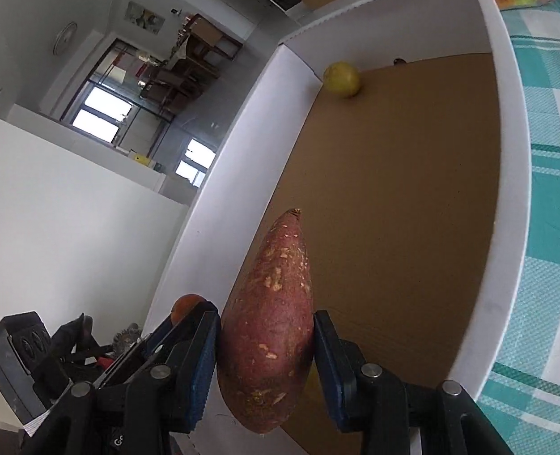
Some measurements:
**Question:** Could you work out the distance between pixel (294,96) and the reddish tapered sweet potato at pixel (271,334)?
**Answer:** About 0.349 m

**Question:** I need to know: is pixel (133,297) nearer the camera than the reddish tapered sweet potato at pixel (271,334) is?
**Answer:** No

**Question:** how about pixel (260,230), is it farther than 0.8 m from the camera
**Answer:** No

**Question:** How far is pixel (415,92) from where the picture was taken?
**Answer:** About 0.253 m

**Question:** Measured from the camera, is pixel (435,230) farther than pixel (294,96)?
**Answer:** No

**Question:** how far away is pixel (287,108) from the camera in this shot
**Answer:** About 0.356 m

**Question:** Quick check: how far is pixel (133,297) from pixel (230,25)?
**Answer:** About 3.848 m

